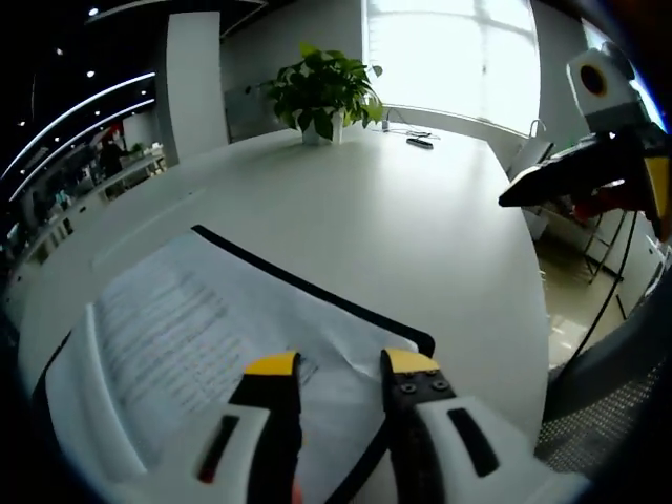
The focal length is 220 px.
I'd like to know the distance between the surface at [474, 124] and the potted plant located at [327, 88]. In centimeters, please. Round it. 178
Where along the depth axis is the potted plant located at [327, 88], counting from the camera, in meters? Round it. 0.46
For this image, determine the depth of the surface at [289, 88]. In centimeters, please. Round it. 54
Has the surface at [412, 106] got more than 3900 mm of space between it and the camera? no
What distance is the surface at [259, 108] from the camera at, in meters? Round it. 2.39
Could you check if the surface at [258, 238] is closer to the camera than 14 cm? no
